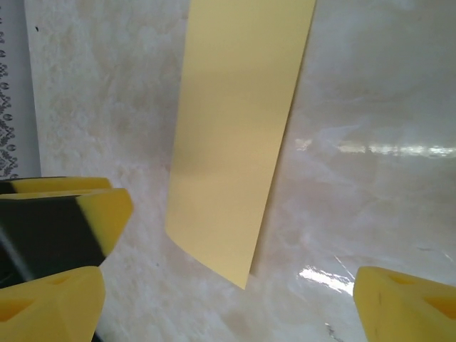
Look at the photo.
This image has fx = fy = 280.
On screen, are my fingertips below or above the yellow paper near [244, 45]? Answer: below
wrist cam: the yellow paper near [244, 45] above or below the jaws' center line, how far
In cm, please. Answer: up by 7 cm
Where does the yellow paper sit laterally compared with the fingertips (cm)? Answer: right by 1 cm
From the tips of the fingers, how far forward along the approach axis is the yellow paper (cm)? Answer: 12 cm
